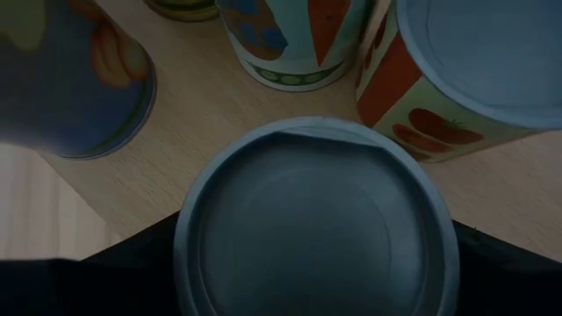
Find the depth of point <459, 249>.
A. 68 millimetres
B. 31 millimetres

A

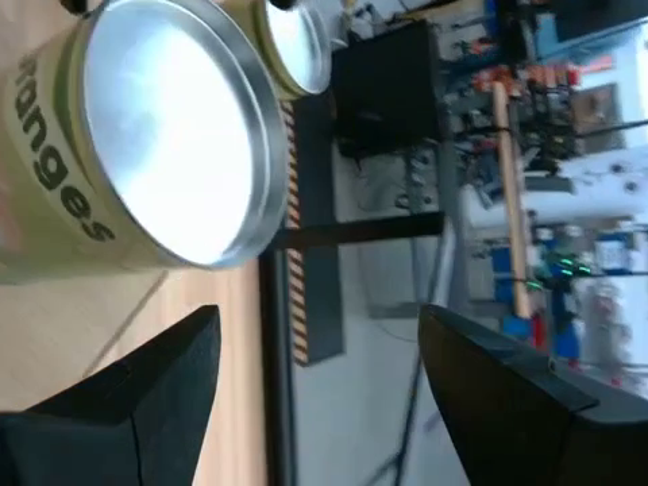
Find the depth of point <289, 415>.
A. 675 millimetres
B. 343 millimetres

B

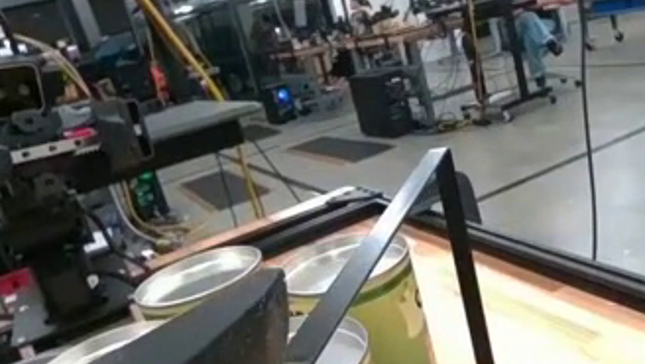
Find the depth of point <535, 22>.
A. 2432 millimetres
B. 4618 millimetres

B

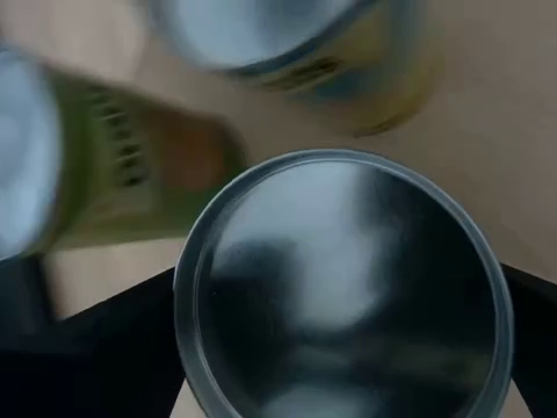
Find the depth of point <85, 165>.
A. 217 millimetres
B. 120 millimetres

B

